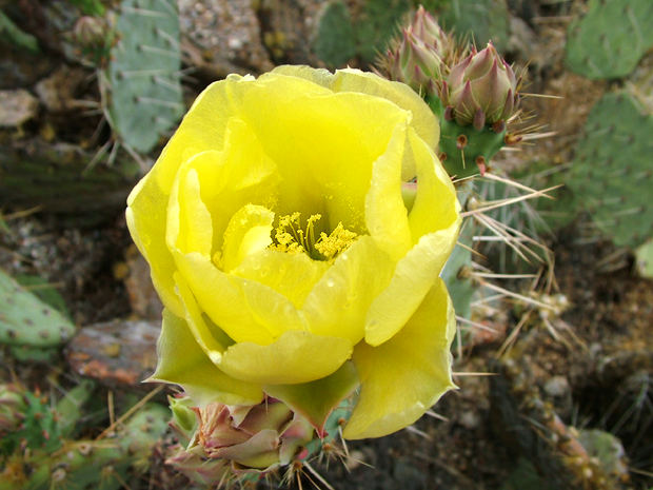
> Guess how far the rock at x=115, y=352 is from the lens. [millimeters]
339 mm.
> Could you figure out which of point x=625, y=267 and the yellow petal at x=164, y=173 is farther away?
Point x=625, y=267.
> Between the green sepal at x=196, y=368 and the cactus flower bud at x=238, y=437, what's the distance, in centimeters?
2.0 cm.
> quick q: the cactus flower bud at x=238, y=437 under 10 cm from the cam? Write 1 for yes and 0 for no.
0
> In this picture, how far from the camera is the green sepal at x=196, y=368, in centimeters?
19.0 cm.
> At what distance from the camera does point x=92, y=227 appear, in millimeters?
444 mm.
